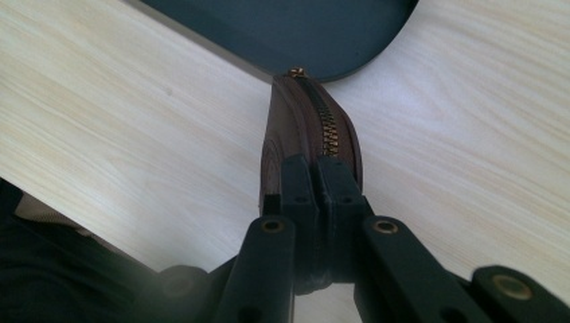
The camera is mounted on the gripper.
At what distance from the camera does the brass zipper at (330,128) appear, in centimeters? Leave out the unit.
15.0
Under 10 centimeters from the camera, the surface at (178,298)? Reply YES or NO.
YES
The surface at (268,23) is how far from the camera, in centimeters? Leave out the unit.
22.8
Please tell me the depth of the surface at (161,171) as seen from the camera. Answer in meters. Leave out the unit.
0.255
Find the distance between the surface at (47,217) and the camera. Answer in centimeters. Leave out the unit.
33.5
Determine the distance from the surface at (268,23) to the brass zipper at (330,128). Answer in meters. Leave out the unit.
0.125
